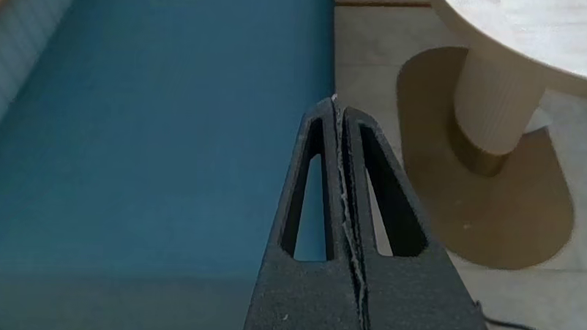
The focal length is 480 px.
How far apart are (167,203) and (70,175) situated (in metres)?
0.145

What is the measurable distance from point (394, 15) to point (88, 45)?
1.037 metres

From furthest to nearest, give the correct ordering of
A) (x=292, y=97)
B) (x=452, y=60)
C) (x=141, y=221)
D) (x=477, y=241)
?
(x=452, y=60), (x=477, y=241), (x=292, y=97), (x=141, y=221)

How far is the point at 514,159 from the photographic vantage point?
115.0 centimetres

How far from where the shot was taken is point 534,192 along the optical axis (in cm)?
109.2

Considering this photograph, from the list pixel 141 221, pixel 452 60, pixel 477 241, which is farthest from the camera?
pixel 452 60

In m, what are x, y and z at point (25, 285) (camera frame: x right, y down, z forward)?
(-0.327, 0.147, 0.582)

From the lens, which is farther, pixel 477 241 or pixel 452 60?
pixel 452 60

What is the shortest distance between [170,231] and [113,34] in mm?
426

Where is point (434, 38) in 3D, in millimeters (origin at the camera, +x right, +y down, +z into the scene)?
(435, -392, 1454)

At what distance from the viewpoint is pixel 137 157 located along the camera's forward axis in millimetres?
646

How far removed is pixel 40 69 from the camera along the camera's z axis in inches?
30.22

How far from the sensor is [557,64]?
34.4cm

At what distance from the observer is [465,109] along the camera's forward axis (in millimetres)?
1063

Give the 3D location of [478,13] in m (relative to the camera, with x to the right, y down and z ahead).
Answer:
(0.151, -0.124, 0.383)

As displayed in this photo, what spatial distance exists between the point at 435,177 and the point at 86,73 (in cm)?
78.3

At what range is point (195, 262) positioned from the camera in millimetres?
551

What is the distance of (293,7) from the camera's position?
0.855 m

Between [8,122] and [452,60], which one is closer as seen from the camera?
[8,122]

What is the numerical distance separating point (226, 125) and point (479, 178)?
0.692 meters

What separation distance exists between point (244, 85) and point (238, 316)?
334 millimetres

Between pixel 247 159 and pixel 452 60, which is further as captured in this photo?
pixel 452 60

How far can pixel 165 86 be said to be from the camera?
732mm
